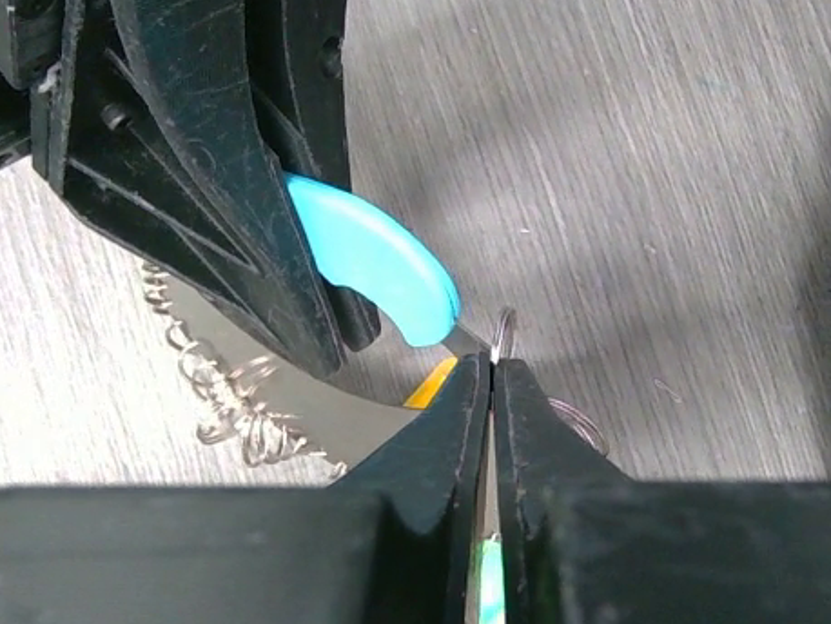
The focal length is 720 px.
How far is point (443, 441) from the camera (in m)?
0.097
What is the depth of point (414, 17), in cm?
27.7
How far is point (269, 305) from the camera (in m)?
0.176
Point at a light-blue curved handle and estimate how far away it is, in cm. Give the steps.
Pixel: (363, 253)
Endpoints: (288, 194), (454, 323)
Size in the image = √((454 - 288)² + (323 - 194)²) = 210 px
Physical size ≈ 4.6 cm
Depth = focal length · physical size / size in the image = 720 · 4.6 / 210 = 15.8 cm
